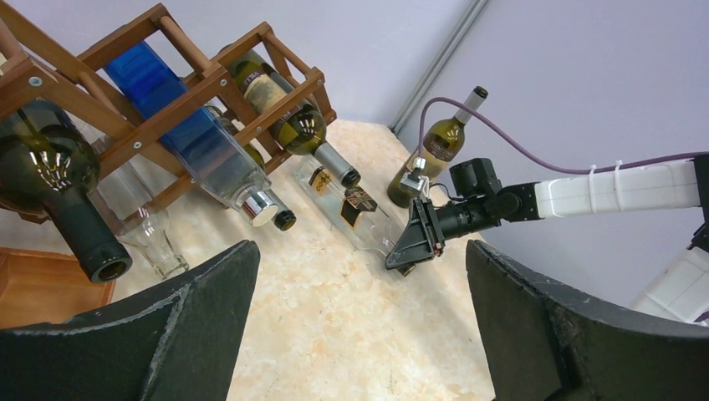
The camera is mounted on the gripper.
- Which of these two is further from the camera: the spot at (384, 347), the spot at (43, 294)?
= spot at (384, 347)
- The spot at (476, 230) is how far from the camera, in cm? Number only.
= 61.2
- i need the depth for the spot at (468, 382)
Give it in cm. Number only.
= 54.6
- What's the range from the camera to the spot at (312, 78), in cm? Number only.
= 48.2
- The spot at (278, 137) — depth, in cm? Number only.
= 51.5
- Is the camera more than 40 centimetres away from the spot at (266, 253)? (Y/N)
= Y
